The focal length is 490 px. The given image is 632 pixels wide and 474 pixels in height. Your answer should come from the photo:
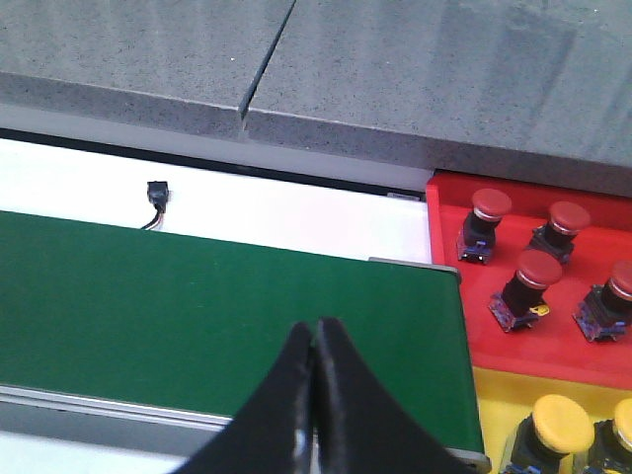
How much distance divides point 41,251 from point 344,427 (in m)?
0.380

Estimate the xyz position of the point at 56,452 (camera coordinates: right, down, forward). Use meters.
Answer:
(-0.180, 0.159, 0.344)

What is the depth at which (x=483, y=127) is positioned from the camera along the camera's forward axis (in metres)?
0.536

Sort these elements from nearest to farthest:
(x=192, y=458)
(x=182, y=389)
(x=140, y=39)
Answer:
(x=192, y=458)
(x=182, y=389)
(x=140, y=39)

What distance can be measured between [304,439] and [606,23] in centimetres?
98.1

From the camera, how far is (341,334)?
103 mm

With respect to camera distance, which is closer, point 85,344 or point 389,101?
point 85,344

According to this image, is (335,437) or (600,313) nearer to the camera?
(335,437)

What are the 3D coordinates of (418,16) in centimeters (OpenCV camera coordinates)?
(16.5, -32.7, 76.5)

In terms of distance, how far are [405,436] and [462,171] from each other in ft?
1.640

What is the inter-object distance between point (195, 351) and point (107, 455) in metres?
0.101

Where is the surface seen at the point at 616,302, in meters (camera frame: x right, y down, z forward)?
(0.261, 0.066, 0.421)

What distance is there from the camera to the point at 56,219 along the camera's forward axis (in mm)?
409

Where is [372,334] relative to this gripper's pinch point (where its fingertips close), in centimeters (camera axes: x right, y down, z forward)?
(4.1, 4.8, 24.3)

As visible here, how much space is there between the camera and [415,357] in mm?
348

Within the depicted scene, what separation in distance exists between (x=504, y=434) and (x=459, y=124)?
313 mm

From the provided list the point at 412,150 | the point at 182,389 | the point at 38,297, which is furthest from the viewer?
the point at 412,150

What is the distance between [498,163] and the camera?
0.523 meters

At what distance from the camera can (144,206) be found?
1.749 ft

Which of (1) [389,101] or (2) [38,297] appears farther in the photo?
(1) [389,101]

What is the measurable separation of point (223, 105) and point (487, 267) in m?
0.325

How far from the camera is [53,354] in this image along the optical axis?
323 mm

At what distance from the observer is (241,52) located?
0.612 meters

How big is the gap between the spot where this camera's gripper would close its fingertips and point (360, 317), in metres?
0.257

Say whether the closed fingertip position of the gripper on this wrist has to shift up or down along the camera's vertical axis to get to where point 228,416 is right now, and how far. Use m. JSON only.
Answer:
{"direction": "down", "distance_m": 0.086}

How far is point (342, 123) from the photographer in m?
0.516

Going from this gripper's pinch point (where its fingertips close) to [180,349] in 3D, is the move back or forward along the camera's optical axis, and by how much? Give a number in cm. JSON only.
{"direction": "forward", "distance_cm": 21.8}
